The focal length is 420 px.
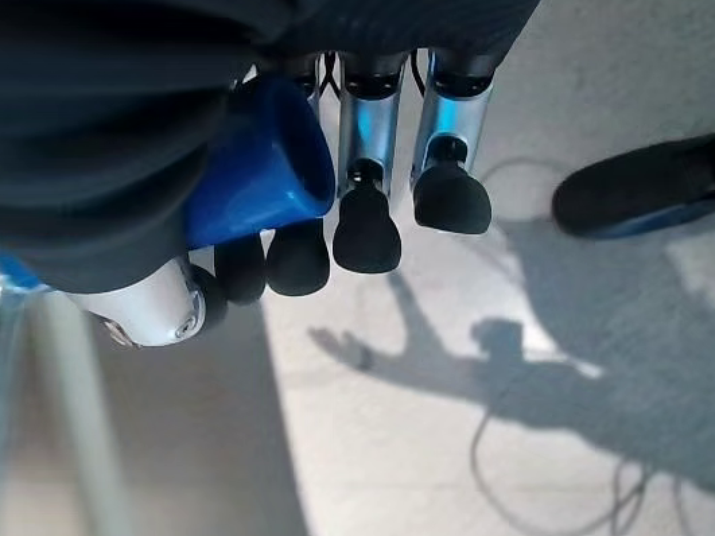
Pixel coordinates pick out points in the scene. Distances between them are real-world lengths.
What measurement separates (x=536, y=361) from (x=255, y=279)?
367 millimetres

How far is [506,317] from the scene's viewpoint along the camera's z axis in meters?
0.431

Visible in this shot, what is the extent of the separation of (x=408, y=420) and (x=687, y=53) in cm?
41.6

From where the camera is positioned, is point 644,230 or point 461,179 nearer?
point 461,179

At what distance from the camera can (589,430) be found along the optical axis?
1.339 ft

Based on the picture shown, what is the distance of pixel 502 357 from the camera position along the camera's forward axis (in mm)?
431

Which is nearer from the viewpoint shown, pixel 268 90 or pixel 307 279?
pixel 268 90

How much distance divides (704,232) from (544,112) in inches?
6.61

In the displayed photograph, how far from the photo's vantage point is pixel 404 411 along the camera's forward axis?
1.504 feet

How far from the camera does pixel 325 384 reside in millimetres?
485

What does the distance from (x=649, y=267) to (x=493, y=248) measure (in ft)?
0.415

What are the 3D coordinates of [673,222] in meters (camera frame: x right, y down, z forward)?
(0.264, -0.038, 0.389)

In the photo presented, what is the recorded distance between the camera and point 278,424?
0.488 metres

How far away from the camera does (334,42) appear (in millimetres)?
94

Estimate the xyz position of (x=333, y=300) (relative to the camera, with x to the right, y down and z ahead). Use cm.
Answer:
(-2.8, 3.8, 48.0)

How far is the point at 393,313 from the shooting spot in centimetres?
46.2

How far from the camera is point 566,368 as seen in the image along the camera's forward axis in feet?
1.364

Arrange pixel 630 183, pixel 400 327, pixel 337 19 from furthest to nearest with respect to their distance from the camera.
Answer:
pixel 400 327, pixel 630 183, pixel 337 19

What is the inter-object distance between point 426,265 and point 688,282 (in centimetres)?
21.7

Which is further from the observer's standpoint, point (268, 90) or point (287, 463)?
point (287, 463)

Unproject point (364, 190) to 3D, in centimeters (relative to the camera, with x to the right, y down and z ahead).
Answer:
(0.2, -2.4, 13.3)

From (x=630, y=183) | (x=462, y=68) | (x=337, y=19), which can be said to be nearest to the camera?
(x=337, y=19)

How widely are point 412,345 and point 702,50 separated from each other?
0.357 meters
